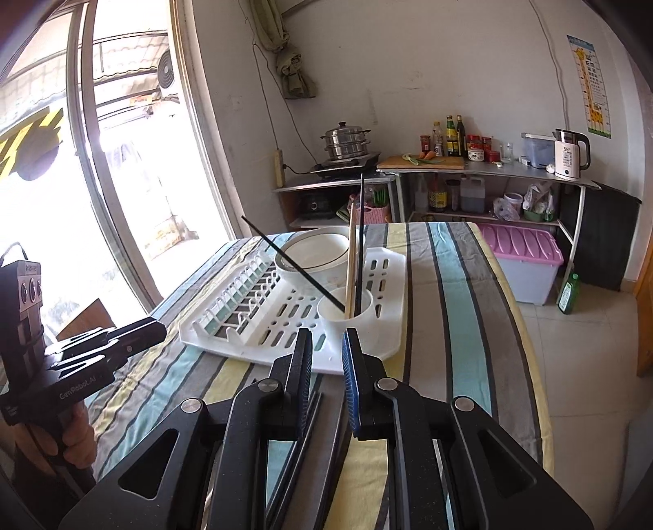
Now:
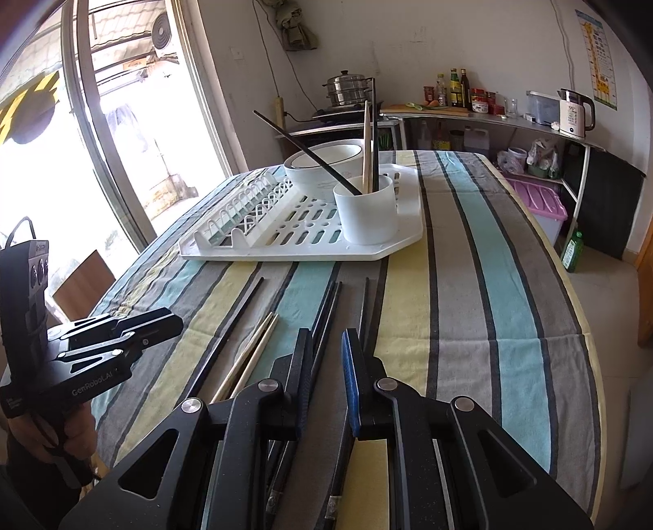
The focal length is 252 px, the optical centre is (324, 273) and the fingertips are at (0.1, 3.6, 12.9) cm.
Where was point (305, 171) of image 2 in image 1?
[293, 274]
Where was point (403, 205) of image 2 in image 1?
[386, 307]
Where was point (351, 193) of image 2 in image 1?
[335, 309]
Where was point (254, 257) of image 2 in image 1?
[247, 358]
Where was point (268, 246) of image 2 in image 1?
[260, 346]
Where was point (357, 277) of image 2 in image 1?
[337, 388]
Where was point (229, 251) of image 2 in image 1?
[225, 346]
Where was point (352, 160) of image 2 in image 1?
[338, 265]
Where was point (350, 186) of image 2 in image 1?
[334, 299]
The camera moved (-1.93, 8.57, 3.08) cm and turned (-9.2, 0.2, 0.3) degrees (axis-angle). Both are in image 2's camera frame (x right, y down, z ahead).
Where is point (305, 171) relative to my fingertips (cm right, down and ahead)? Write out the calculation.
Same point in image 1: (293, 274)
Lens distortion: too large to triangulate
Depth ≈ 32.8 cm
Right of the camera ≈ -2.6 cm
Down from the camera ≈ -14.2 cm
Offset = (right, down, depth) - fingertips = (-2.6, -14.2, 32.8) - (0.1, 3.6, 12.9) = (-2.7, -17.8, 19.9) cm
Would closing now pinch that exact spot? no
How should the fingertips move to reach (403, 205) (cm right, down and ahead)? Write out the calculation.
Same point in image 1: (386, 307)
Lens distortion: too large to triangulate
Depth ≈ 32.6 cm
Right of the camera ≈ 10.8 cm
Down from the camera ≈ -9.4 cm
Offset = (right, down, depth) - fingertips = (10.8, -9.4, 32.6) - (0.1, 3.6, 12.9) = (10.7, -13.0, 19.7) cm
Would closing now pinch that exact spot? no
